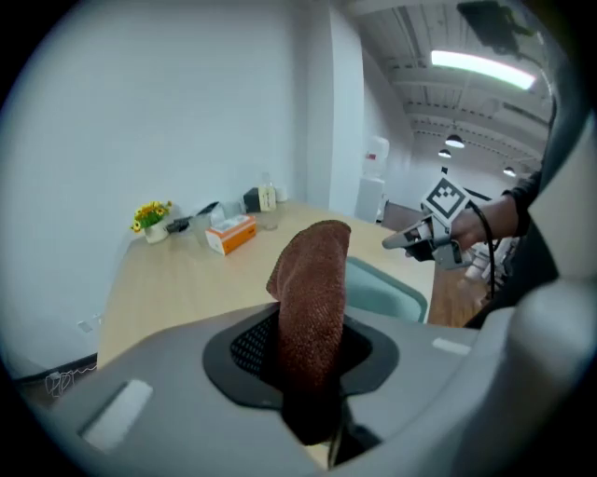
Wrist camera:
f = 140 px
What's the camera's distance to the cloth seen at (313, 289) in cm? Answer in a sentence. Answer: The depth is 8.8 centimeters.
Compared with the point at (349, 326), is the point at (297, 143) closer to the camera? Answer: No
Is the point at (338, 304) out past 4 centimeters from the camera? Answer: Yes
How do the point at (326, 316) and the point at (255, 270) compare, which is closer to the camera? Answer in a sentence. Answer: The point at (326, 316) is the nearer one.
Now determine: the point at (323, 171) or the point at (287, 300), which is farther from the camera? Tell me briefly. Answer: Farther: the point at (323, 171)
